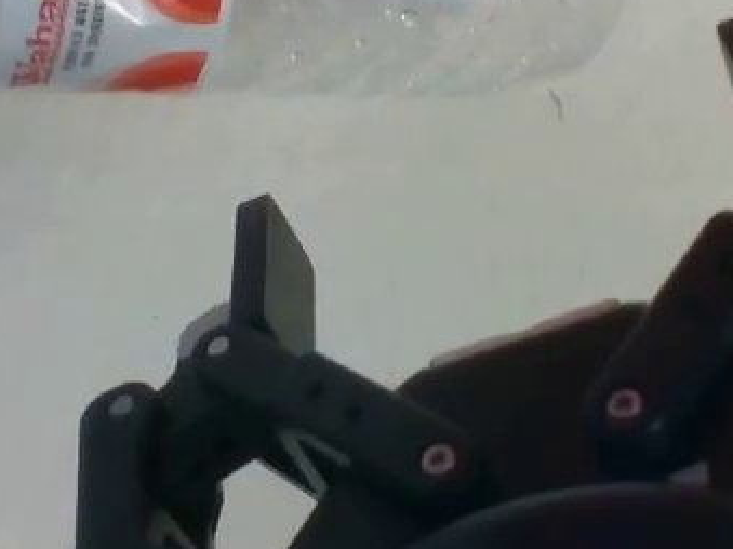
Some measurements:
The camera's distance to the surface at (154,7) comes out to 0.27 meters.
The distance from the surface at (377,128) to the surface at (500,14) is 0.10 meters.
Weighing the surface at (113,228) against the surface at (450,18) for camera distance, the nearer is the surface at (450,18).
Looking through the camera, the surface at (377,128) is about 0.41 meters away.
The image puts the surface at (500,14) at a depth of 0.31 meters.
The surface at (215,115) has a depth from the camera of 0.38 meters.
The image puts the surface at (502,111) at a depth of 0.42 meters.
